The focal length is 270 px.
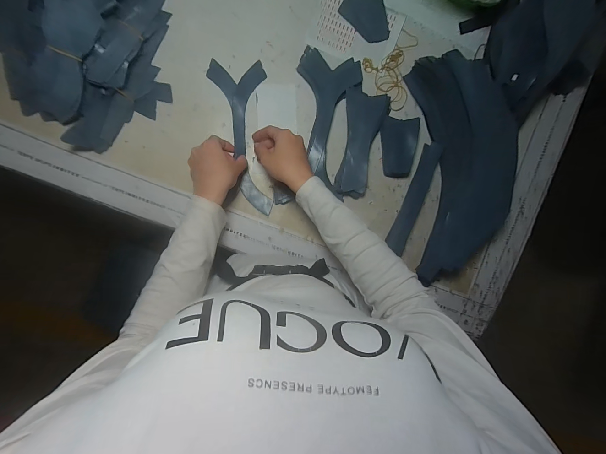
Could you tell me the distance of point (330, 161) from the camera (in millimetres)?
481

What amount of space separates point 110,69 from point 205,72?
133 mm

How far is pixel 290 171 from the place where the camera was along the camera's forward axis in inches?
14.29

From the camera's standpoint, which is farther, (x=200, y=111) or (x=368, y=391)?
(x=200, y=111)

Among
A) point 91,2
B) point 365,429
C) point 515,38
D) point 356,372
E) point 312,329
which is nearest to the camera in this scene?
point 365,429

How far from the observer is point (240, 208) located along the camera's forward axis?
1.520 feet

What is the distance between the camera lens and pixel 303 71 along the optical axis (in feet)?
1.496

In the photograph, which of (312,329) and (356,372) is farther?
(312,329)

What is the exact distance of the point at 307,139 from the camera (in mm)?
470

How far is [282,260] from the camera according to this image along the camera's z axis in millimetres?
475

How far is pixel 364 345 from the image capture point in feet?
0.653

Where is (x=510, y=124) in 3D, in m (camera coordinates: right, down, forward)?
(0.327, -0.162, 0.432)

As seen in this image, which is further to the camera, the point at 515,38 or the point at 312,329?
the point at 515,38

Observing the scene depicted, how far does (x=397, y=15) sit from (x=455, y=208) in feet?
1.127

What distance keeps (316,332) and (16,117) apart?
552 mm

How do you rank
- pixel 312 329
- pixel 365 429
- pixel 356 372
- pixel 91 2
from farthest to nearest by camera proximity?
pixel 91 2, pixel 312 329, pixel 356 372, pixel 365 429

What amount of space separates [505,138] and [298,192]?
0.339 metres

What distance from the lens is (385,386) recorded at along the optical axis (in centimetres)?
17.6

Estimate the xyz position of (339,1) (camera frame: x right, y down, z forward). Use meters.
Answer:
(0.061, -0.378, 0.458)

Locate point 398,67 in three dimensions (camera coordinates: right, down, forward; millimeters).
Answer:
(167, -281, 480)

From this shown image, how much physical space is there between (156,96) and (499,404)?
56.7 cm

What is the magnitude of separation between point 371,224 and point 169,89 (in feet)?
1.337

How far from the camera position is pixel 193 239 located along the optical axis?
0.354 m
